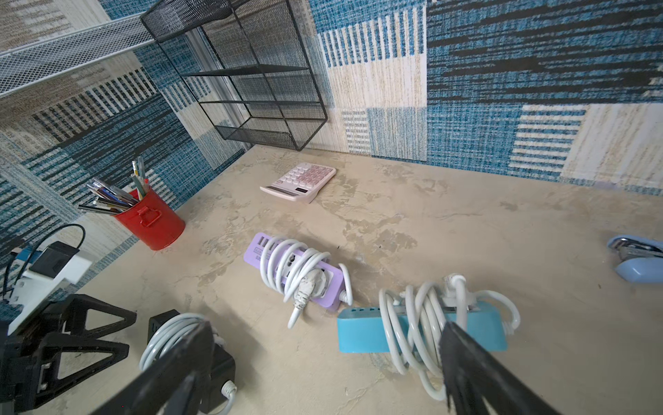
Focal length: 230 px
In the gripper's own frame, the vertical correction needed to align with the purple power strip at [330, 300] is 14.9 centimeters down.
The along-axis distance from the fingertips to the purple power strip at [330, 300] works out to 15.6 centimeters.
